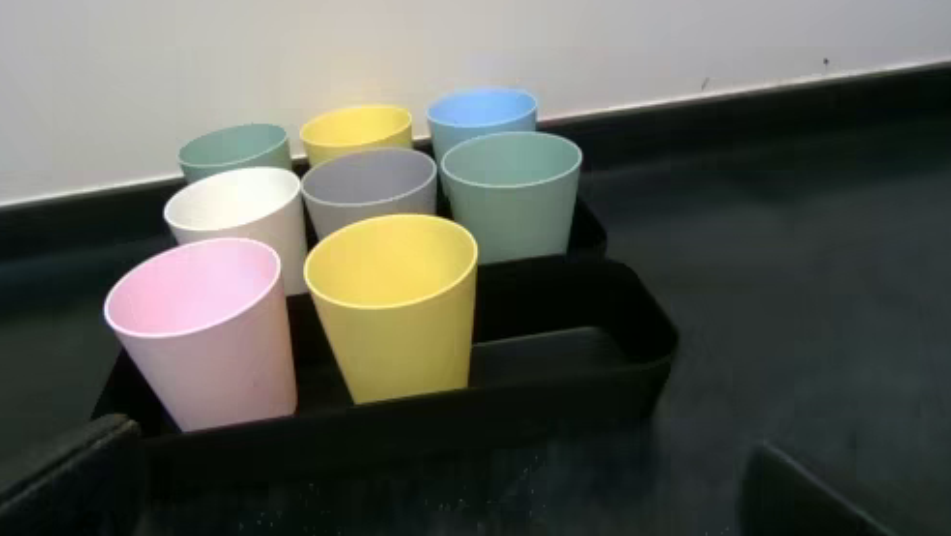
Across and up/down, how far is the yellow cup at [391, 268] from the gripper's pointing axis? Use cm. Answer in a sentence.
The sideways and vertical offset from the gripper's axis to the yellow cup at [391, 268] is 2.1 centimetres to the left and 5.4 centimetres down.
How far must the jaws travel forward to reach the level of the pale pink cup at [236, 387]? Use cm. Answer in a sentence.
The approach depth from the fingertips to the pale pink cup at [236, 387] is about 13.6 centimetres.
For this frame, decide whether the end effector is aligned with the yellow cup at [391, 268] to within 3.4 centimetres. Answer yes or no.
no
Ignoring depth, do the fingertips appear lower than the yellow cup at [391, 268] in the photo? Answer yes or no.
Yes.
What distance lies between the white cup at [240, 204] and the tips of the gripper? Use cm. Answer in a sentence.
The gap between the jaw tips and the white cup at [240, 204] is about 28.7 centimetres.
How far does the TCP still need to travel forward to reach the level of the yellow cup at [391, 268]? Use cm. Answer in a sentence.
Only counting the approach direction, the yellow cup at [391, 268] is forward of the fingertip plane by 19.0 centimetres.
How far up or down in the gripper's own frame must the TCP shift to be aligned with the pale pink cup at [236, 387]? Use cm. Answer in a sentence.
The gripper's vertical error to the pale pink cup at [236, 387], expressed in its own frame, is 8.5 centimetres down.
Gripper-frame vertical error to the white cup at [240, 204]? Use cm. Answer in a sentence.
The up/down move of the end effector in its own frame that lines it up with the white cup at [240, 204] is 5.0 centimetres down.
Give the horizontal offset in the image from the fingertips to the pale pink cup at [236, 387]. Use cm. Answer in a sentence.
The side offset from the fingertips to the pale pink cup at [236, 387] works out to 8.1 centimetres to the left.
